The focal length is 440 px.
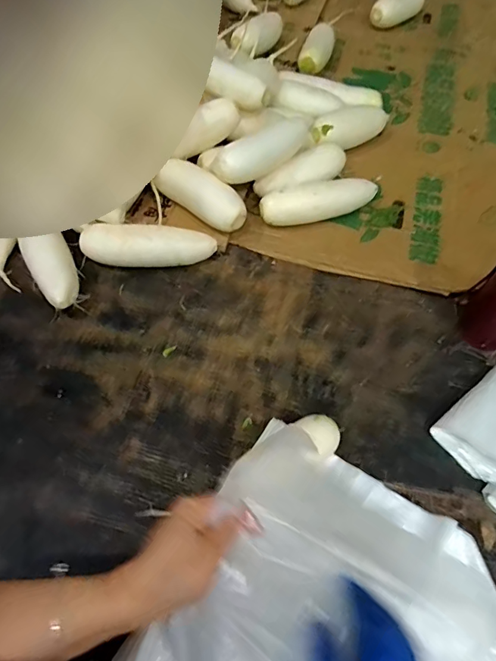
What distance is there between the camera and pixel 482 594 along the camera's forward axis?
45.2 centimetres

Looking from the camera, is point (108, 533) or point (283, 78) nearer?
point (108, 533)

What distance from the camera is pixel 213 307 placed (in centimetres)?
64.7

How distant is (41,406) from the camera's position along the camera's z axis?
548 mm

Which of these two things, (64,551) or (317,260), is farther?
(317,260)

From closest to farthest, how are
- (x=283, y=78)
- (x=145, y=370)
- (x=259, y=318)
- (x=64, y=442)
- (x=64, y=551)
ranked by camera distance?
(x=64, y=551), (x=64, y=442), (x=145, y=370), (x=259, y=318), (x=283, y=78)

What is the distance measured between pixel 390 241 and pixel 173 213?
1.175 feet

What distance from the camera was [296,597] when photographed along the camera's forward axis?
39.1 centimetres

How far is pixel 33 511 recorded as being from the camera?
0.487m

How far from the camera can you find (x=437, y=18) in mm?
1170

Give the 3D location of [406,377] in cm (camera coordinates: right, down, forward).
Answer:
(21.5, 6.4, 59.9)

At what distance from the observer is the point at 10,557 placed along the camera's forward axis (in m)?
0.460

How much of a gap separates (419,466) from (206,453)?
260 mm

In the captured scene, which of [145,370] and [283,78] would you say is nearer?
[145,370]

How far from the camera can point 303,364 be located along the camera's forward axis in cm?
60.6

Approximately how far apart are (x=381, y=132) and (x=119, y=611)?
899 millimetres

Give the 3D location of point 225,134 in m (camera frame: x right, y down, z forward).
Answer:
(-0.035, -0.315, 0.715)

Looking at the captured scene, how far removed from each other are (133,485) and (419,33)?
4.112 feet

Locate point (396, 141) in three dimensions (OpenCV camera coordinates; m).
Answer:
(0.290, -0.371, 0.872)

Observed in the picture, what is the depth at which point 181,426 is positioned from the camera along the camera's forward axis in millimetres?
545

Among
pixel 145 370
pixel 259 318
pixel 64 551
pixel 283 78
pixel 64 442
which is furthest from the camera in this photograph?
pixel 283 78

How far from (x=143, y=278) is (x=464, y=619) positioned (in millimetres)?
572

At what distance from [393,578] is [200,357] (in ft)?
1.112
